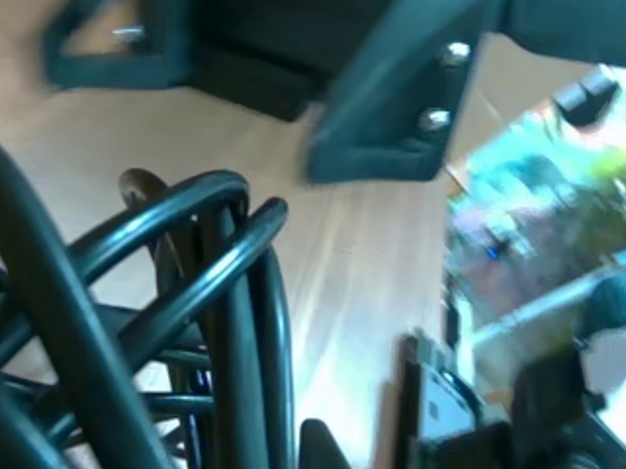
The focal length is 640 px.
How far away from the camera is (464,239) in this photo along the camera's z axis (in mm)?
2612

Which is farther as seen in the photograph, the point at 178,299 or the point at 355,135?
the point at 355,135

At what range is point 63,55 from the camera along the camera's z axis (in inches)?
6.61

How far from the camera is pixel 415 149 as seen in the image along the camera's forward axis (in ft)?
0.630

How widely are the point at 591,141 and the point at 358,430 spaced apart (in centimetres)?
206.5

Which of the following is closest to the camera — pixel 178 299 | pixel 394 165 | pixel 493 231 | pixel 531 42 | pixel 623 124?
pixel 178 299

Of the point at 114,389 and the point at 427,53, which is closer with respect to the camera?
the point at 114,389

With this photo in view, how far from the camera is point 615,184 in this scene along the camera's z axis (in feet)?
7.454

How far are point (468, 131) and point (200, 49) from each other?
28.14 inches

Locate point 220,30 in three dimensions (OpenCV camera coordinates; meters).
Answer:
(-0.033, -0.073, 0.225)

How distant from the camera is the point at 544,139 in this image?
90.38 inches

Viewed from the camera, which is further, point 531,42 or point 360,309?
point 360,309

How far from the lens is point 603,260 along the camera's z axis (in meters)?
2.236

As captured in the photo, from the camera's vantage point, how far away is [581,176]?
233.3cm

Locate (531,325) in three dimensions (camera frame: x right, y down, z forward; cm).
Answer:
(78.5, 32.7, 231.9)

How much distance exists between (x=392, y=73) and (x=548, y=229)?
2.504 meters

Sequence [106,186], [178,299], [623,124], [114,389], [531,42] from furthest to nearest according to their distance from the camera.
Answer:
[623,124], [106,186], [531,42], [178,299], [114,389]

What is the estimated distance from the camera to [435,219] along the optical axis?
795 mm

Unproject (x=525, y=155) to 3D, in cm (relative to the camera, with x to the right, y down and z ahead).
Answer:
(77.9, -29.2, 235.5)

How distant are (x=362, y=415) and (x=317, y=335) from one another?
0.069 meters

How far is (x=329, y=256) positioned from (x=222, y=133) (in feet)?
0.465

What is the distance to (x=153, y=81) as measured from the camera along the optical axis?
0.704 ft

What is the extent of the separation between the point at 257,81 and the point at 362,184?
465 millimetres
